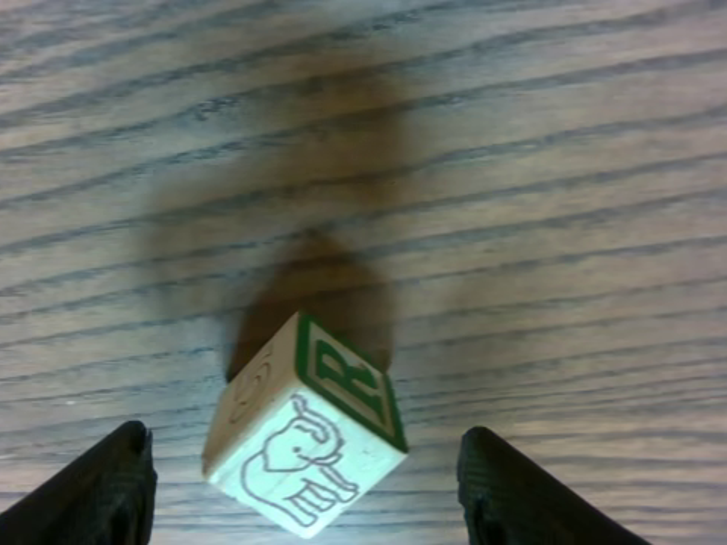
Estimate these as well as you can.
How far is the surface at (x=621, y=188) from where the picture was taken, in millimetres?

Somewhere near 112 mm.

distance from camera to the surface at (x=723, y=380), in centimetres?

I'd say 13.5 cm.

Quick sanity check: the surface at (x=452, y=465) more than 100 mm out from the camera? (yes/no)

Yes

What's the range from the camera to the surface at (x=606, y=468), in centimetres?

Roughly 14.3 cm from the viewpoint.

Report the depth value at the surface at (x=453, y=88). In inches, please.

It's roughly 4.0 in from the lens.

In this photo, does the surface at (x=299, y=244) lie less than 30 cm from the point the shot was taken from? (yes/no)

Yes

